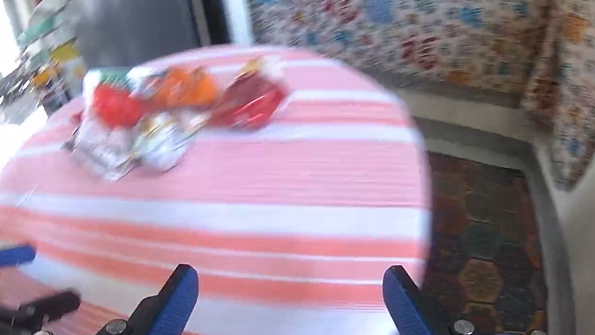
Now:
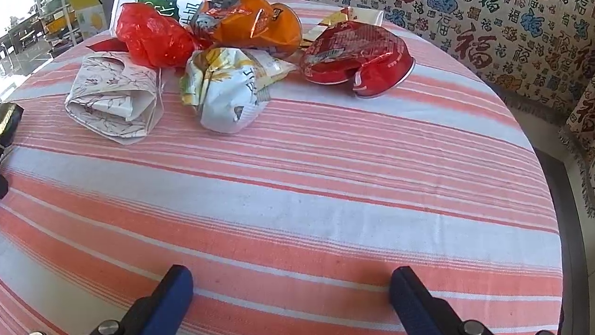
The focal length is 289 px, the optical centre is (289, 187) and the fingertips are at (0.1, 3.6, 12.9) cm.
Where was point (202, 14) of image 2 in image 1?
[144, 86]
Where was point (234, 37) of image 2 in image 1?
[166, 103]
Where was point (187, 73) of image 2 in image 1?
[135, 134]
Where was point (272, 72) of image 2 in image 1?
[191, 125]
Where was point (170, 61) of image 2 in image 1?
[127, 124]
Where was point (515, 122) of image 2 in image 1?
[402, 121]
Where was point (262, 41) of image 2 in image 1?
[184, 103]
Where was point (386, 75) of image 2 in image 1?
[264, 113]
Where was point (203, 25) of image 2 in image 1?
[147, 95]
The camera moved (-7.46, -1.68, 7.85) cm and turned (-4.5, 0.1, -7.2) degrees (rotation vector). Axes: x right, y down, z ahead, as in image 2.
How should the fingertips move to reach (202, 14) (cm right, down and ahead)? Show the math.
Match in image 1: (144, 86)
Lens distortion: too large to triangulate
Depth by eye ≈ 18.8 cm
Right of the camera ≈ -6.7 cm
Down from the camera ≈ -13.4 cm
Offset = (right, down, depth) - fingertips = (-6.7, -13.4, 18.8) - (0.1, 3.6, 12.9) = (-6.8, -17.0, 5.9) cm
Between the fingers? no
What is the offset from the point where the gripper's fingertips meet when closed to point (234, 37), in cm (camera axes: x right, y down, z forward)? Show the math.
Match in image 1: (166, 103)
Lens distortion: too large to triangulate
Depth by eye ≈ 17.4 cm
Right of the camera ≈ -3.7 cm
Down from the camera ≈ -10.1 cm
Offset = (right, down, depth) - fingertips = (-3.7, -10.1, 17.4) - (0.1, 3.6, 12.9) = (-3.8, -13.7, 4.5) cm
Between the fingers? no
